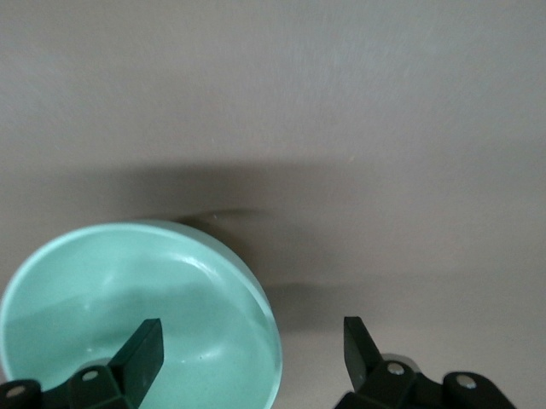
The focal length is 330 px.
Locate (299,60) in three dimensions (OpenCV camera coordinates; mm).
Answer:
(12, -71, 161)

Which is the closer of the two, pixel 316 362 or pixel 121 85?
pixel 121 85

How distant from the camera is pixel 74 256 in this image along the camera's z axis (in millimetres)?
166

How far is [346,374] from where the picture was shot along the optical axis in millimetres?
206

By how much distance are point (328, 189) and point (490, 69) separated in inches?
3.84

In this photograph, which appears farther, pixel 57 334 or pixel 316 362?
pixel 316 362

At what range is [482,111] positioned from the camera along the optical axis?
0.539ft

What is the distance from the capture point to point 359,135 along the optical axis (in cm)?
16.9

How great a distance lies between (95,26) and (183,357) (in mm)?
183

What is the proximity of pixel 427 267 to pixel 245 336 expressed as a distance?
11.1cm

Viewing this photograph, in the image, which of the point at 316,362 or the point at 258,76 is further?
the point at 316,362

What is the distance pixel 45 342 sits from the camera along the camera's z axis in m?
0.171

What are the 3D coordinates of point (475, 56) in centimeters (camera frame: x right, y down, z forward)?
(9.7, -7.2, 15.8)

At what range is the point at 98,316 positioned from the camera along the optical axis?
18.7 cm

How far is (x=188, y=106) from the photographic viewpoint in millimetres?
168

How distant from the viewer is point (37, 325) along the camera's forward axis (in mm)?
167

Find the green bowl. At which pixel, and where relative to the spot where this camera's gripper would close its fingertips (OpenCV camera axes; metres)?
[129, 308], offset (-0.073, -0.001, 0.025)

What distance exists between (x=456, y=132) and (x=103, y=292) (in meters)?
0.209
